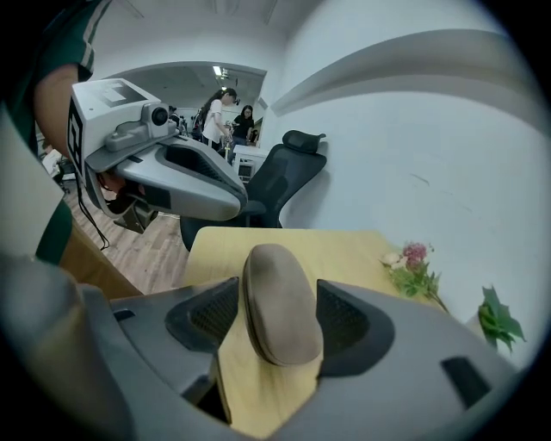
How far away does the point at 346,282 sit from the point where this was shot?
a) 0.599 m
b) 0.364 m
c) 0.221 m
c
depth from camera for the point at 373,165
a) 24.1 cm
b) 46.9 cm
b
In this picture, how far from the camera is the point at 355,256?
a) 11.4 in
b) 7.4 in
a
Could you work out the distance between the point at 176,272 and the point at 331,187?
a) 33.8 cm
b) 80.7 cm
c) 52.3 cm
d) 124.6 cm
d
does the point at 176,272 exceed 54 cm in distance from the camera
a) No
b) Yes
b
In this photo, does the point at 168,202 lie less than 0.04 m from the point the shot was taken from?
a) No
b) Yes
a
